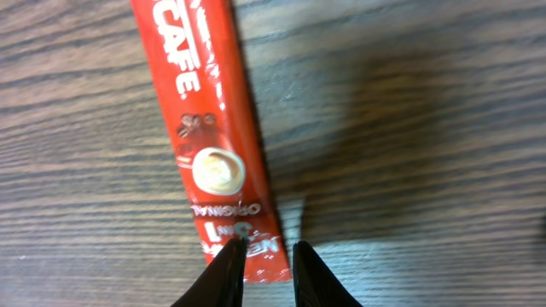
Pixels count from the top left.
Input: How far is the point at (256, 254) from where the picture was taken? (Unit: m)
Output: Approx. 0.102 m.
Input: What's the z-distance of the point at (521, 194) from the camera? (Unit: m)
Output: Approx. 0.079 m.
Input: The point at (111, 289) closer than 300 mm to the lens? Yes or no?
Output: Yes.
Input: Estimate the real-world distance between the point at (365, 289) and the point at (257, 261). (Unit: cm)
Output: Approx. 4.2 cm.
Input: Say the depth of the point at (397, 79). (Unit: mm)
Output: Approx. 77 mm.
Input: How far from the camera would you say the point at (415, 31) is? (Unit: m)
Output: Approx. 0.072 m.
